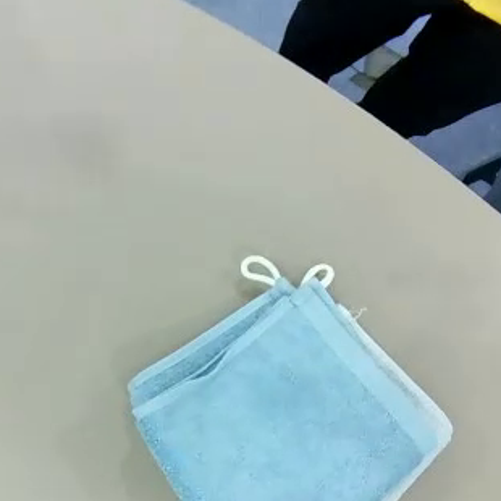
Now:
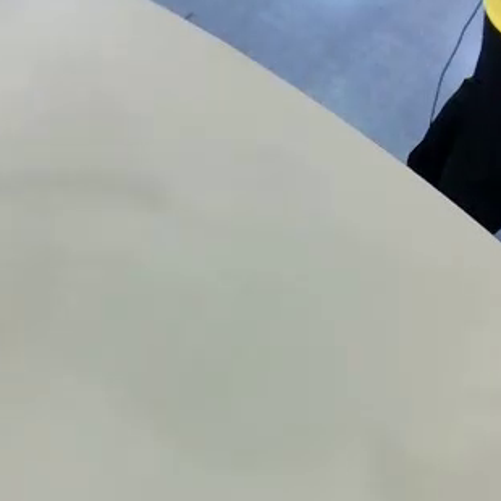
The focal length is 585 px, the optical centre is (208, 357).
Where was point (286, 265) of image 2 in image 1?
[200, 237]
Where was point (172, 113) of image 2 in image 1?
[42, 55]
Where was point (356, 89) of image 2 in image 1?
[267, 5]
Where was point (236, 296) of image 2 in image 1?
[139, 284]
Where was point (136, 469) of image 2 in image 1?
out of view
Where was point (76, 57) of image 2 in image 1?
out of view
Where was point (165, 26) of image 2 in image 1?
out of view
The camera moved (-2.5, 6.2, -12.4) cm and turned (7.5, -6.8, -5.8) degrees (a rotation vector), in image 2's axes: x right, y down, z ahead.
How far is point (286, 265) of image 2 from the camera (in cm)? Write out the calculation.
Same point in image 1: (200, 237)
Lens distortion: small
Corrected for the turn = (200, 237) rotated by (-7.5, 6.8, 5.8) degrees = (277, 318)
Disparity in y = 318 - 265 = 53 px
Pixels from centre = 318 - 357 = -39 px
Depth = (focal length * move down - pixels from centre * move ahead) / disparity = (585 * 6.2 - (-39) * (-12.4)) / 53 = (3627 - 483.6) / 53 = 3143.4 / 53 = 59.3 cm
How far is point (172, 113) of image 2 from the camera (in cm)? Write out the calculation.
Same point in image 1: (42, 55)
Lens distortion: too large to triangulate
Estimated depth: about 64.4 cm
